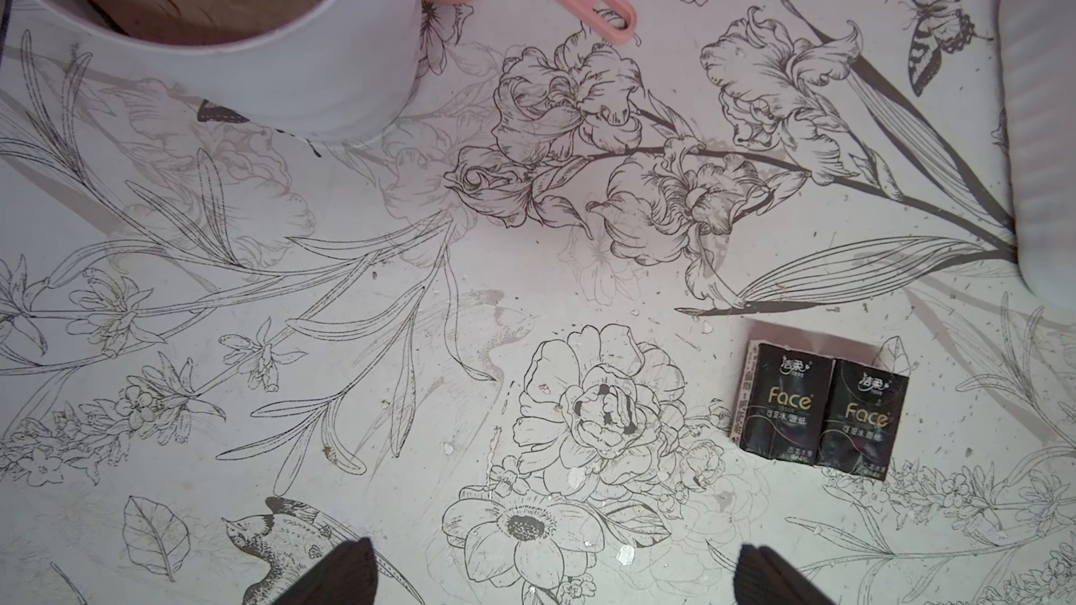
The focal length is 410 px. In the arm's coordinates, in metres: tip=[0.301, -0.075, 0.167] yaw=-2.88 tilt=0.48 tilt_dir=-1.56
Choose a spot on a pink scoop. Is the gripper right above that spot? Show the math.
Pink scoop: pixel (587, 4)
Going straight down, the gripper lands at: (528, 423)
Offset right in the picture ≈ 0.035 m
Offset up in the picture ≈ 0.232 m
Picture right, in the arm's axes = (cos(yaw), sin(yaw)) = (cos(-2.88), sin(-2.88)) = (-0.966, -0.259)
Picture up, in the arm's axes = (-sin(yaw), cos(yaw)) = (0.259, -0.966)
Move = offset right · picture right + offset up · picture up = 0.035 · (-0.966, -0.259) + 0.232 · (0.259, -0.966) = (0.026, -0.233) m
Target = tip + move = (0.301, -0.075) + (0.026, -0.233) = (0.327, -0.308) m
Length of the move = √(0.026² + (-0.233)²) = 0.234 m
Lined up (within 0.02 m)? 0.234 ≥ 0.02, so no
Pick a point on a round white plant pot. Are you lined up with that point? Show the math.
Round white plant pot: pixel (275, 69)
Going straight down, the gripper lands at: (528, 423)
Offset right in the picture ≈ -0.089 m
Offset up in the picture ≈ 0.133 m
Picture right, in the arm's axes = (cos(yaw), sin(yaw)) = (cos(-2.88), sin(-2.88)) = (-0.966, -0.259)
Picture up, in the arm's axes = (-sin(yaw), cos(yaw)) = (0.259, -0.966)
Move = offset right · picture right + offset up · picture up = -0.089 · (-0.966, -0.259) + 0.133 · (0.259, -0.966) = (0.120, -0.105) m
Target = tip + move = (0.301, -0.075) + (0.120, -0.105) = (0.421, -0.180) m
Length of the move = √(0.120² + (-0.105)²) = 0.159 m
Lined up (within 0.02 m)? 0.159 ≥ 0.02, so no
